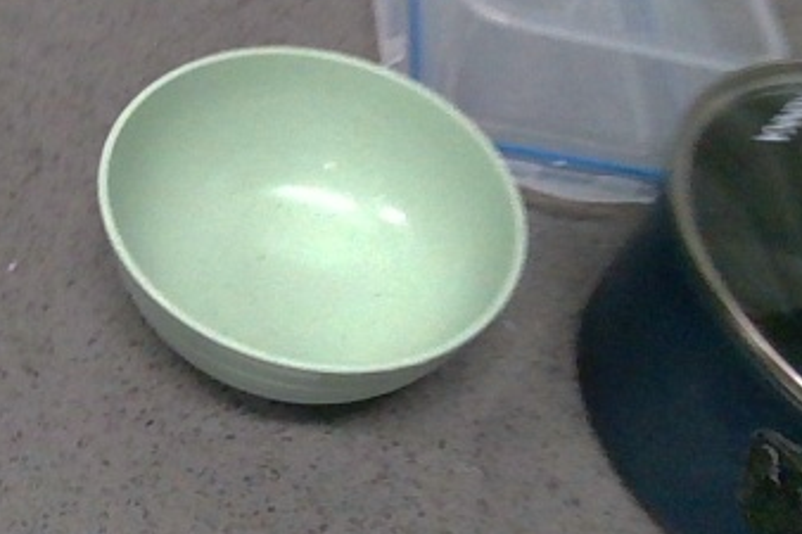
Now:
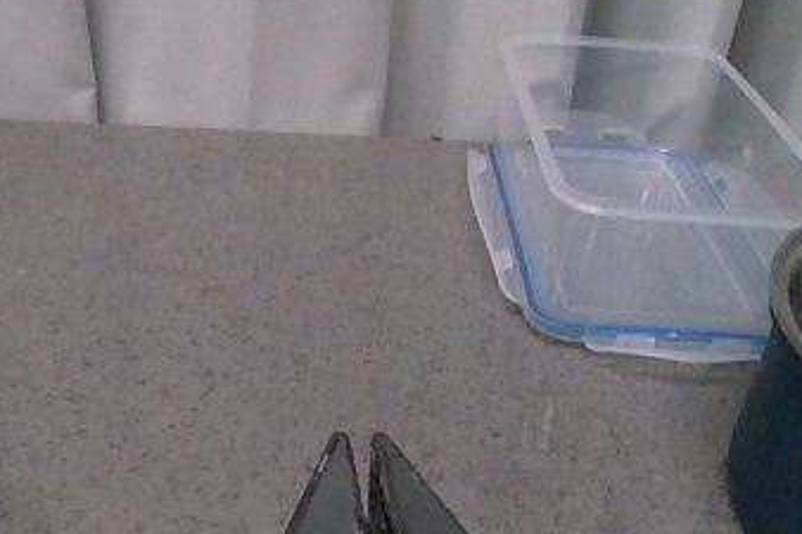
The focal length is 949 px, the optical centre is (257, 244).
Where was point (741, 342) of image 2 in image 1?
[629, 181]
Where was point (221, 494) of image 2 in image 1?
[29, 304]
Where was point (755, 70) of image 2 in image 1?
out of view
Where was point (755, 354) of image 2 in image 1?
[642, 197]
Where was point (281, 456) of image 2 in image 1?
[103, 263]
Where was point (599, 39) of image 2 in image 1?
out of view
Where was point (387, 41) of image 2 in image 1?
out of view
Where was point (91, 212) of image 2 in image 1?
out of view
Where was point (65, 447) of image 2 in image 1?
out of view
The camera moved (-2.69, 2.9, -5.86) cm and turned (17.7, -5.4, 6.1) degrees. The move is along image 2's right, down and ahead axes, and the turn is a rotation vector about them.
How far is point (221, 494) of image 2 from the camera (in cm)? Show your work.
In image 1: (29, 304)
Lens distortion: small
With the camera's turn undone = (29, 304) rotated by (-17.7, 5.4, -6.1) degrees = (133, 631)
Shift in y = 631 - 494 = 137 px
Pixels from centre = 631 - 244 = 387 px
Depth = (focal length * move down - pixels from centre * move ahead) / shift = (949 * 2.9 - 387 * (-5.86)) / 137 = (2752.1 - (-2267.82)) / 137 = 5019.92 / 137 = 36.6 cm
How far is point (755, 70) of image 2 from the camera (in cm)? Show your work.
In image 1: out of view, so can't triangulate
Depth ~ 64.2 cm
